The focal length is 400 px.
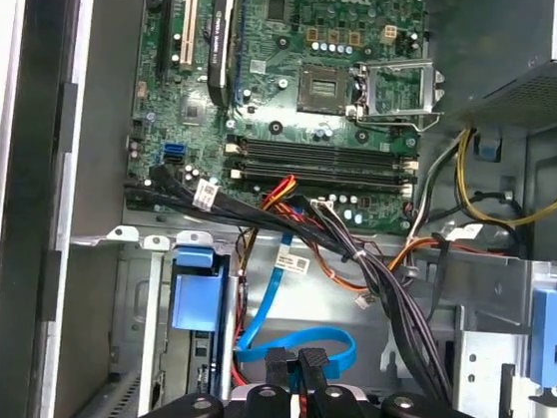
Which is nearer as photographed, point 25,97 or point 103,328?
point 25,97

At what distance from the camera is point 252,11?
0.343 metres

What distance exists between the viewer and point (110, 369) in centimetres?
32.6

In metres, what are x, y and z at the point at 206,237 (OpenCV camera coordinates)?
(-0.035, 0.014, 0.190)

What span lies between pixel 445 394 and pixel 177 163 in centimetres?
24.9

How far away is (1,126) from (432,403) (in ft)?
1.269

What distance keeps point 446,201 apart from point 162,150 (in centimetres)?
25.3

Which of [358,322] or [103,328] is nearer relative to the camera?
[103,328]

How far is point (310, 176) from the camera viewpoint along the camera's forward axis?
33.1cm

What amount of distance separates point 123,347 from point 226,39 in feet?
0.856

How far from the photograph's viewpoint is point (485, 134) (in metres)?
0.352

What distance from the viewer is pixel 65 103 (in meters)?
0.177

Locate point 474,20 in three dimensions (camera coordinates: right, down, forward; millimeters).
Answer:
(142, -137, 291)

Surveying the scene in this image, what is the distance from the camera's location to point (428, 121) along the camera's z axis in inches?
13.09

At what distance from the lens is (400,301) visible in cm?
25.7

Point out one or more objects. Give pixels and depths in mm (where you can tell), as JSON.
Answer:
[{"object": "looped blue flat cable", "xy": [295, 340]}, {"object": "motherboard", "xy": [300, 91], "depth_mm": 341}]

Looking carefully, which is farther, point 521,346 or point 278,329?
point 278,329

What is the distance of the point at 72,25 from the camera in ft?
0.584
